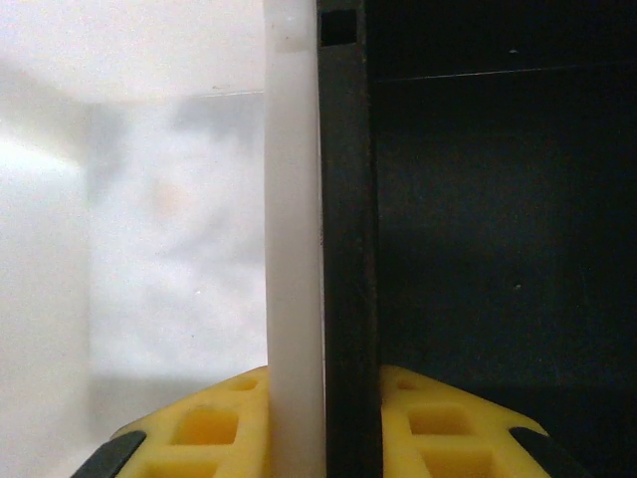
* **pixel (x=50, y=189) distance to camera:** 0.154 metres
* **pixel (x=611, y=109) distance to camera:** 0.128 metres
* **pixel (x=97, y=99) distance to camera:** 0.161 metres
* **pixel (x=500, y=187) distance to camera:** 0.132 metres
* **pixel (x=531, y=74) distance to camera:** 0.133 metres
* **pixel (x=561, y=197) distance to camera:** 0.129 metres
